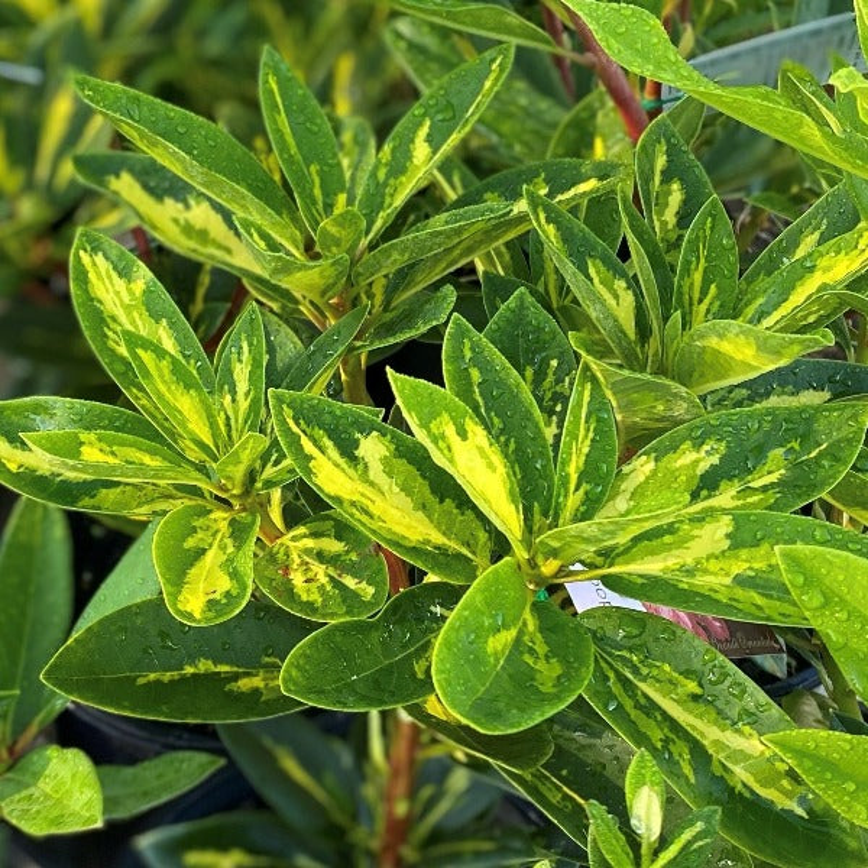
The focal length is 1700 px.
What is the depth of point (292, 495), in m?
0.572
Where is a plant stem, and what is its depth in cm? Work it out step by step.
Position in the image: (614, 81)
Edges: (570, 9), (641, 133)
Apparent span = √((641 - 570)² + (133 - 9)²) = 143 px
Real span ≈ 5.4 cm
Distance from the camera = focal length × real span / apparent span = 1700 × 5.4 / 143 = 64.2 cm
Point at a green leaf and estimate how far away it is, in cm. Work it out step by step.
Position in the image: (181, 663)
Edges: (45, 669), (282, 660)
Apparent span = √((282 - 45)² + (669 - 660)²) = 237 px
Real span ≈ 7.4 cm
Distance from the camera = focal length × real span / apparent span = 1700 × 7.4 / 237 = 53.1 cm
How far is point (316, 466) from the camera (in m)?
0.478
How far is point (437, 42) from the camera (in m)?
0.745
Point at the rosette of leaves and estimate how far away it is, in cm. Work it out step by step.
Position in the image: (329, 197)
Edges: (81, 175), (606, 188)
Apparent span = √((606 - 81)² + (188 - 175)²) = 525 px
Real span ≈ 17.6 cm
Distance from the camera = focal length × real span / apparent span = 1700 × 17.6 / 525 = 57.0 cm
